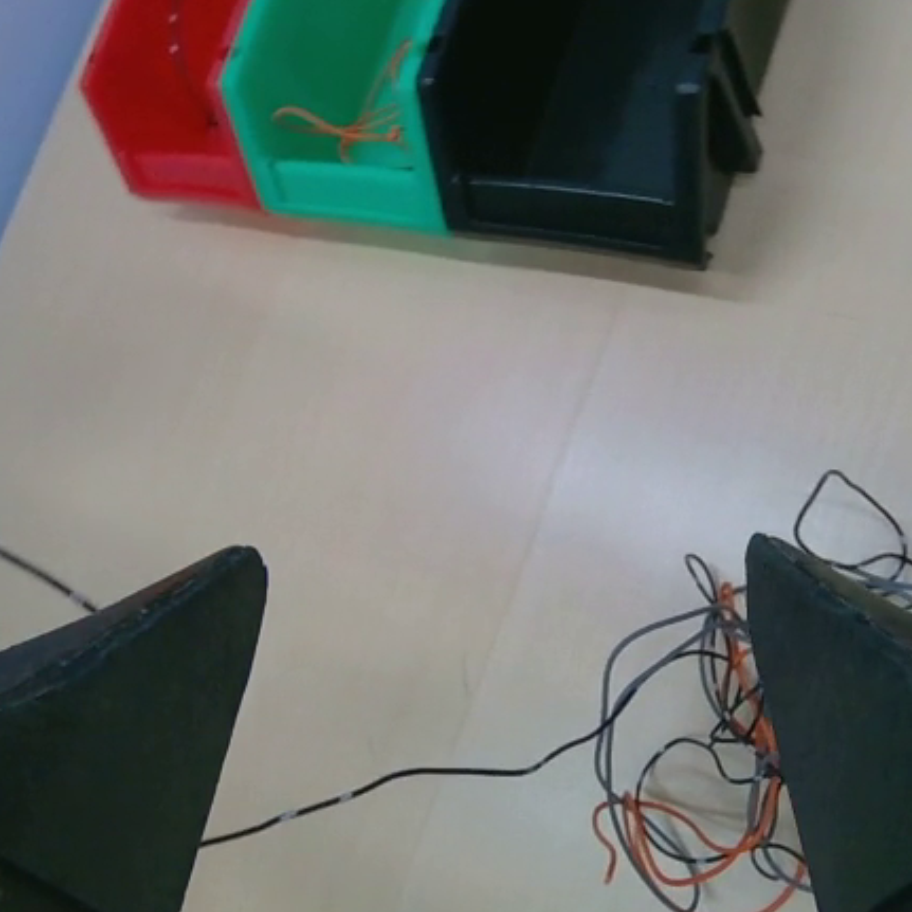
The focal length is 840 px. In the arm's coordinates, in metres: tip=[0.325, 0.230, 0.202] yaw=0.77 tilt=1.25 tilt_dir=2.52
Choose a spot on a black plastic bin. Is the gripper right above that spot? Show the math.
Black plastic bin: at (595, 66)
Going straight down, the gripper lands at: (749, 648)
Error right in the picture ≈ -0.040 m
Error up in the picture ≈ 0.262 m
Picture right, in the arm's axes = (cos(yaw), sin(yaw)) = (cos(0.77), sin(0.77)) = (0.718, 0.696)
Picture up, in the arm's axes = (-sin(yaw), cos(yaw)) = (-0.696, 0.718)
Move = error right × picture right + error up × picture up = -0.040 × (0.718, 0.696) + 0.262 × (-0.696, 0.718) = (-0.211, 0.160) m
Goal = tip + move = (0.325, 0.230) + (-0.211, 0.160) = (0.114, 0.390) m
Length of the move = √((-0.211)² + 0.160²) = 0.265 m
Lined up (within 0.02 m)? 0.265 ≥ 0.02, so no
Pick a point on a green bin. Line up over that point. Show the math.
Green bin: at (341, 17)
Going straight down, the gripper lands at: (749, 648)
Error right in the picture ≈ -0.165 m
Error up in the picture ≈ 0.322 m
Picture right, in the arm's axes = (cos(yaw), sin(yaw)) = (cos(0.77), sin(0.77)) = (0.718, 0.696)
Picture up, in the arm's axes = (-sin(yaw), cos(yaw)) = (-0.696, 0.718)
Move = error right × picture right + error up × picture up = -0.165 × (0.718, 0.696) + 0.322 × (-0.696, 0.718) = (-0.343, 0.116) m
Goal = tip + move = (0.325, 0.230) + (-0.343, 0.116) = (-0.018, 0.346) m
Length of the move = √((-0.343)² + 0.116²) = 0.362 m
Lined up before moving (within 0.02 m)? 0.362 ≥ 0.02, so no
